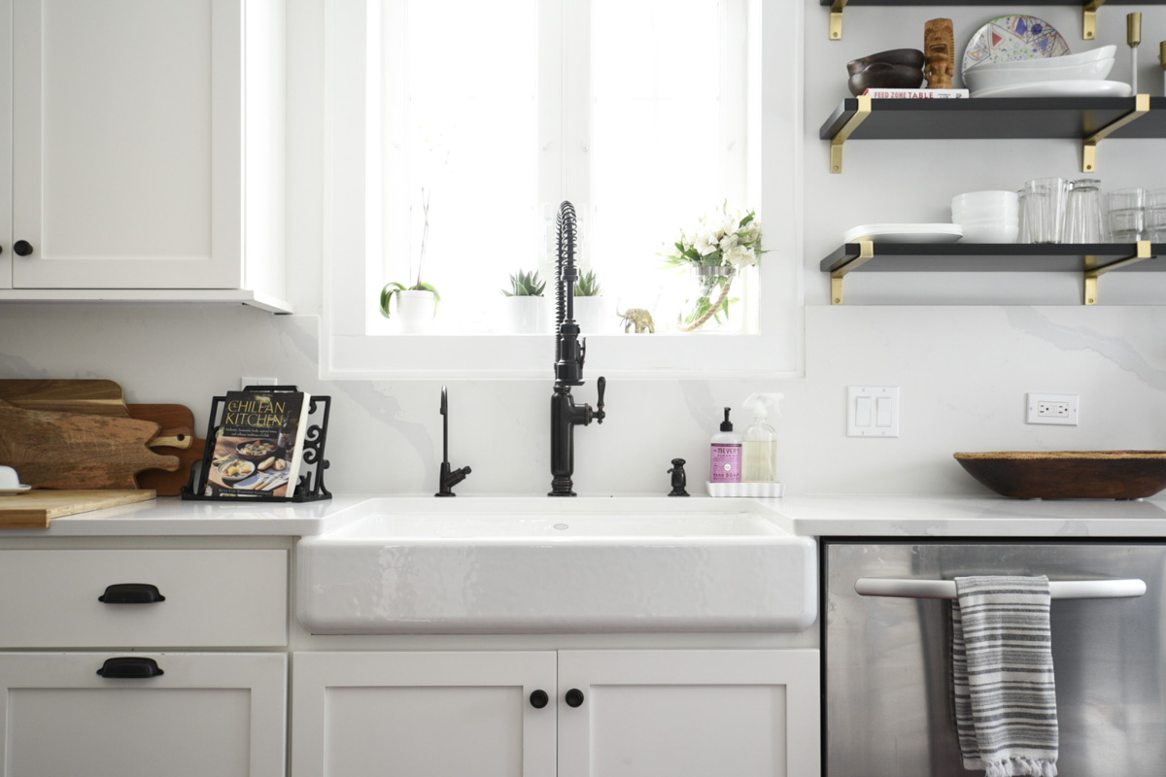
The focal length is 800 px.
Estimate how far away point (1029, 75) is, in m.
1.787
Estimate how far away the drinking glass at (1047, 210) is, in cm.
184.6
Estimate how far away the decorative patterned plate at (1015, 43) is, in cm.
197.9
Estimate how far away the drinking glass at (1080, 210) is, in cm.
184.9
